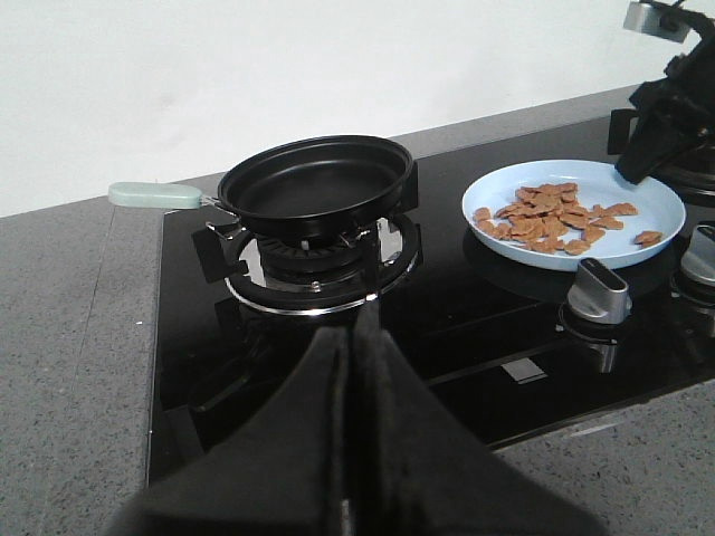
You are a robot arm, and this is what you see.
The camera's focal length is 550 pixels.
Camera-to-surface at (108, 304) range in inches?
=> Approximately 19.5 inches.
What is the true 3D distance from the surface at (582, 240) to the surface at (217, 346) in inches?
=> Approximately 12.4 inches.
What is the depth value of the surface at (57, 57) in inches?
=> Approximately 24.3 inches.
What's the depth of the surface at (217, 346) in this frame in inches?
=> Approximately 16.5 inches.
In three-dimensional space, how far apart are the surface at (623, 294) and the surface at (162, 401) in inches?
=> Approximately 12.4 inches.
